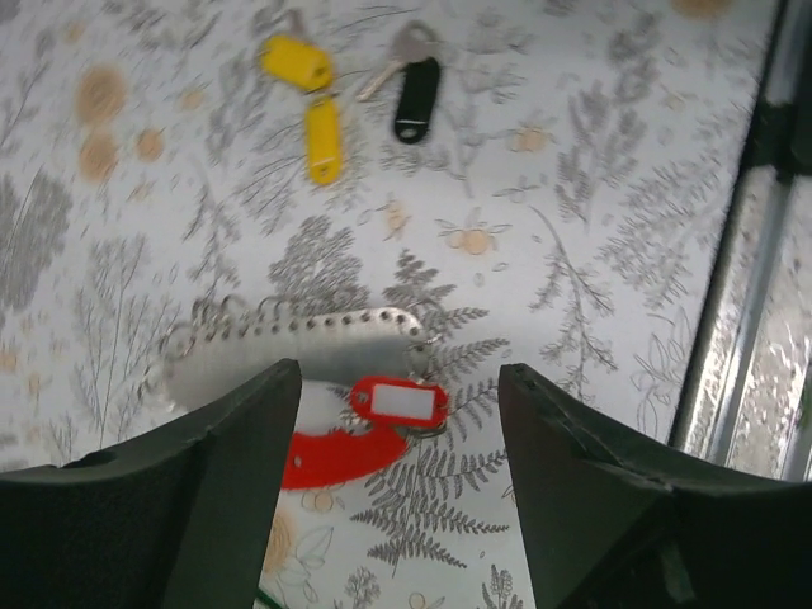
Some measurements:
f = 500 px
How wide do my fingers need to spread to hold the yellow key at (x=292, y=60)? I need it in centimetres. Roughly 2.3cm.
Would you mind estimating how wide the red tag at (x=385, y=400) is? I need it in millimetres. Maybe 22mm.
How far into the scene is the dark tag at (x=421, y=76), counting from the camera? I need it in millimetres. Roughly 259mm from the viewpoint.
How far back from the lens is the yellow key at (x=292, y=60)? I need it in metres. I'd say 0.273m.
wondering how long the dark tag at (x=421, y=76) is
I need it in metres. That's around 0.044m.
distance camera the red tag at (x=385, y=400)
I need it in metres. 0.244m, roughly.
